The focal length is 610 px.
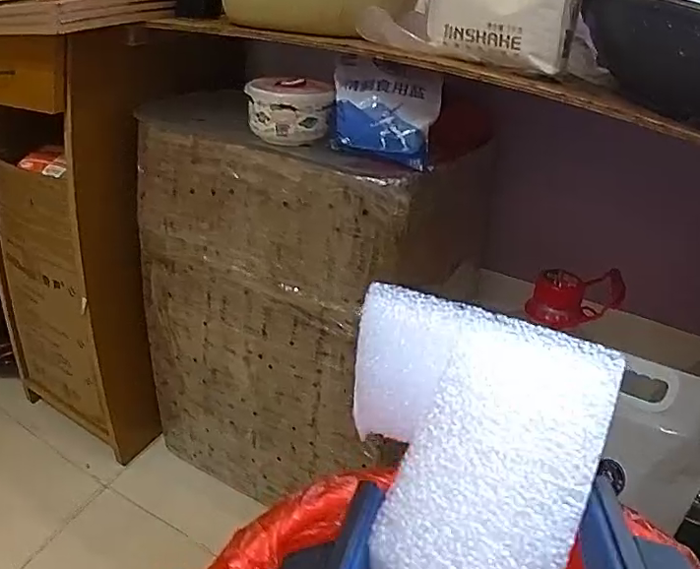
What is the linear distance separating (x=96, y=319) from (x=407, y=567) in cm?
82.2

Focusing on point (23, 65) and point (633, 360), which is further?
point (23, 65)

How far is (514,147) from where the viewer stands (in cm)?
81.2

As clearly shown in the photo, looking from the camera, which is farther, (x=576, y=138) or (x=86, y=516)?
(x=86, y=516)

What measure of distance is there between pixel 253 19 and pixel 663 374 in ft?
1.93

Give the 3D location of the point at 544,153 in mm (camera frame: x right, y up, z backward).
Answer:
(261, 185, -793)

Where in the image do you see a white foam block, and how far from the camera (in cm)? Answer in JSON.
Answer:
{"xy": [488, 499], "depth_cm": 9.9}

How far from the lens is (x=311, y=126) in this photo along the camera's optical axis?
2.036ft

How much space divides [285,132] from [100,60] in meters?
0.28

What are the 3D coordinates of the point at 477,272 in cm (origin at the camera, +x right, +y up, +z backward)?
(18.2, 1.9, -86.2)

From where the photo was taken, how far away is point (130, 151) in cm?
77.3

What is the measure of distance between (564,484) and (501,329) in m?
0.04

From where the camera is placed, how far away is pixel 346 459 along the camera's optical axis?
758 mm

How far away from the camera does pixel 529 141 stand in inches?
31.40

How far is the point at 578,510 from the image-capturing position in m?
0.10

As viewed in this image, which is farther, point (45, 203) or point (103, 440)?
point (103, 440)

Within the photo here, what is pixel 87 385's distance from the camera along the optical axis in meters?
0.91

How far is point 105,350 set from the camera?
85.6 cm
